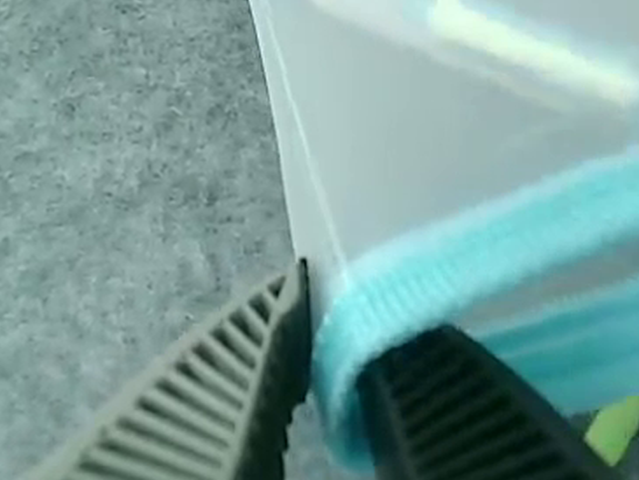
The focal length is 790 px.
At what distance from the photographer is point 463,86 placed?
0.179 m

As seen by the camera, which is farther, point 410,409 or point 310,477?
point 310,477

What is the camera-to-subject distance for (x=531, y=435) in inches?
3.50

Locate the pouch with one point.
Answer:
(543, 169)

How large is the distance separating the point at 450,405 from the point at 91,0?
0.567ft

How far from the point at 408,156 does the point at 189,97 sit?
0.073 meters

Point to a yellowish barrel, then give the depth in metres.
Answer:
(543, 63), 0.181 metres

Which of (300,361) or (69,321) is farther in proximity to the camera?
(69,321)

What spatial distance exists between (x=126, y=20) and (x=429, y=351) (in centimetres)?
15.1

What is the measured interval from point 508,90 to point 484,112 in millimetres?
10

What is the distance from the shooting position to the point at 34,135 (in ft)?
0.662

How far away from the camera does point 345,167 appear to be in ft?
0.521

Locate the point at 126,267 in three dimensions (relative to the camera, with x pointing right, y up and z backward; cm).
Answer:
(-4.5, -0.6, -19.2)

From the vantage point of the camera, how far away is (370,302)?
0.107 metres

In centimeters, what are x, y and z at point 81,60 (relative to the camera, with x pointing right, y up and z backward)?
(-6.2, 4.7, -21.3)

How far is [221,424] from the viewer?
3.76 inches

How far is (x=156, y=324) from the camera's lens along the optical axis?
0.186 meters

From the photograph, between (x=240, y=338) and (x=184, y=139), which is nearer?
(x=240, y=338)

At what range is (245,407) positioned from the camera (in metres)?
0.097
